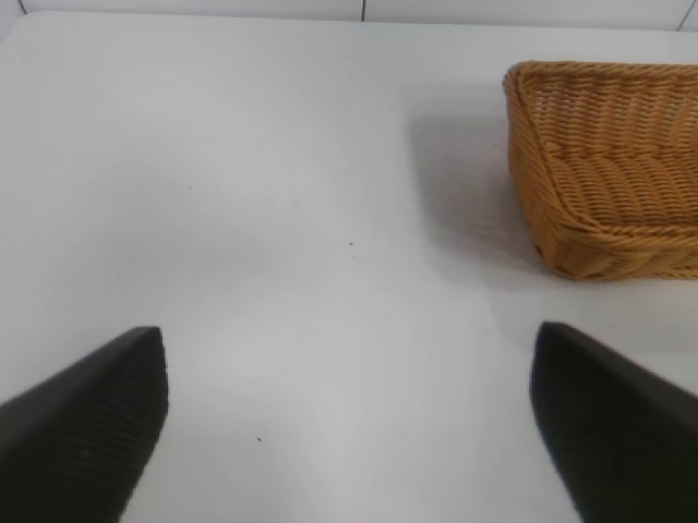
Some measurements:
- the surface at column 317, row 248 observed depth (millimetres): 449
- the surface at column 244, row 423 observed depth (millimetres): 358
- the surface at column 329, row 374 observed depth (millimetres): 383
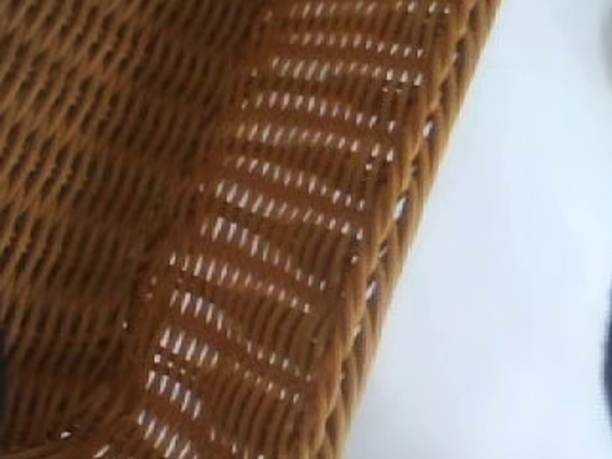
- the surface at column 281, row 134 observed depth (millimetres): 307
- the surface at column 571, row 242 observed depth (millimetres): 461
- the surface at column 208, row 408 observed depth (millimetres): 291
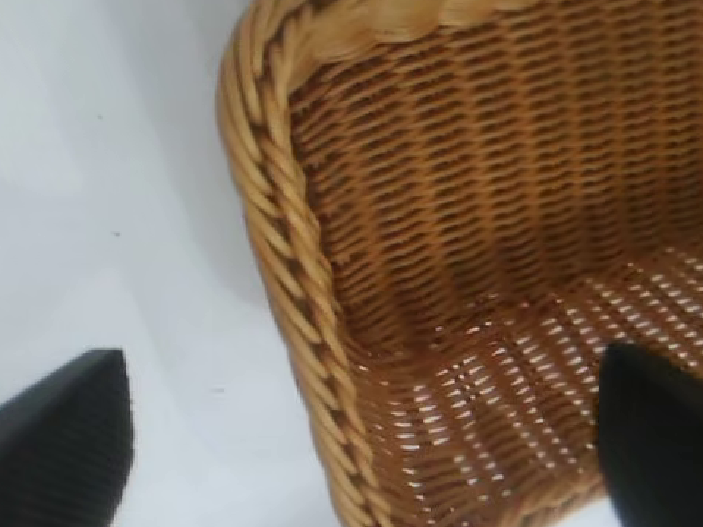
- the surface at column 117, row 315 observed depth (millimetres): 279
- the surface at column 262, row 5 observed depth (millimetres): 171
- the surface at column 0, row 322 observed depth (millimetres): 265
